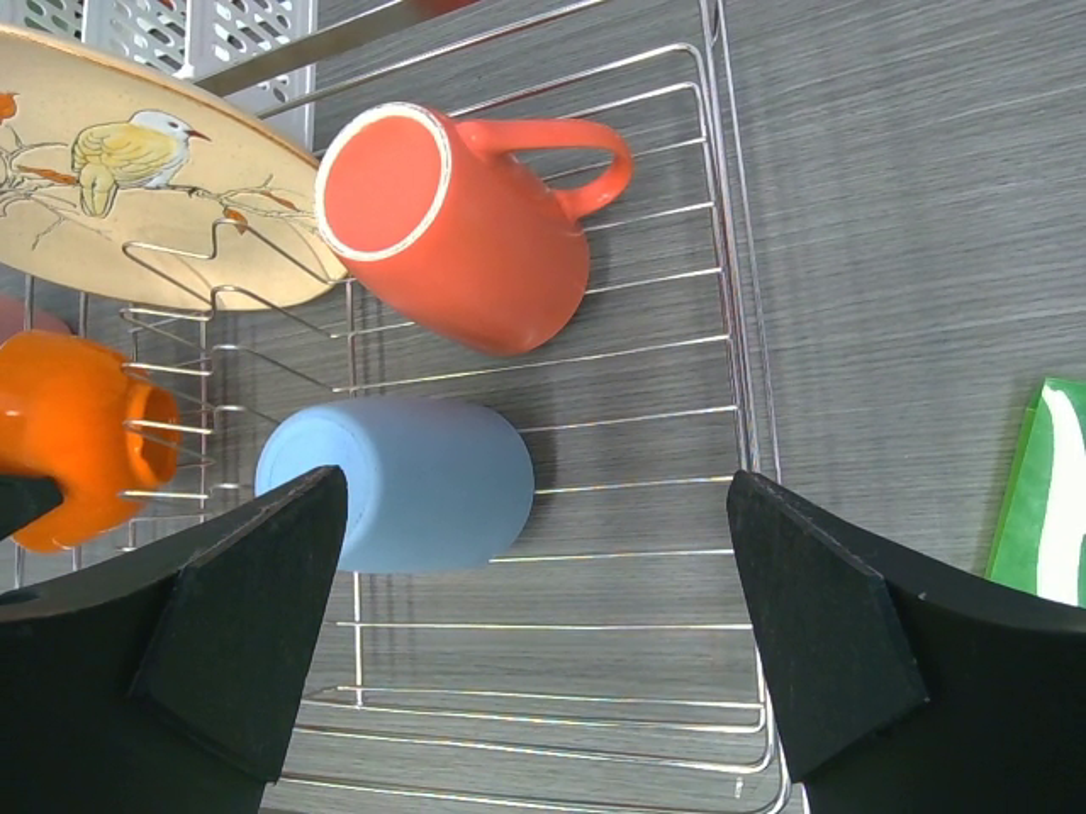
> Is the glossy orange mug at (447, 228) under 20cm across?
Options: No | Yes
Yes
> In the picture, is the bird-painted plate at (126, 161) further left or further right than the glossy orange mug?
Options: left | right
left
